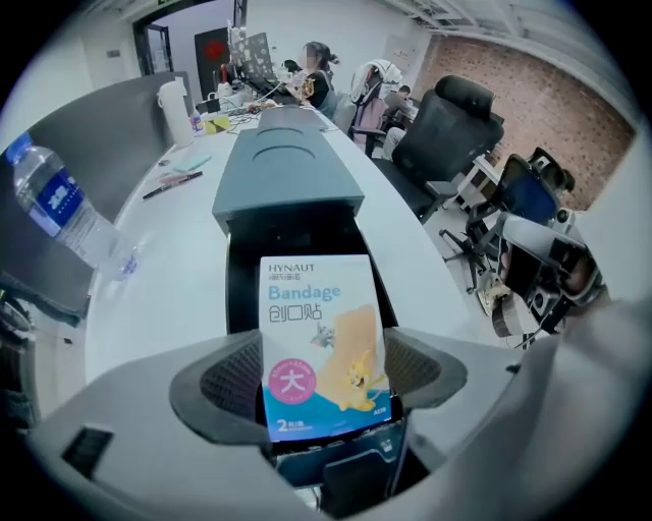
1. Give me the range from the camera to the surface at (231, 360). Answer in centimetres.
5.4 cm, roughly.
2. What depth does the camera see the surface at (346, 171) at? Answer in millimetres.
That's 170 mm.
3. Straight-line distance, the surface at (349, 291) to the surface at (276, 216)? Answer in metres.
~0.101 m
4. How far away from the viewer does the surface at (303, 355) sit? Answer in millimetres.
Looks like 79 mm.
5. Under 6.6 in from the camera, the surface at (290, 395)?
yep
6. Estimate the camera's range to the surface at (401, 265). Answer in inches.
About 7.8 in.
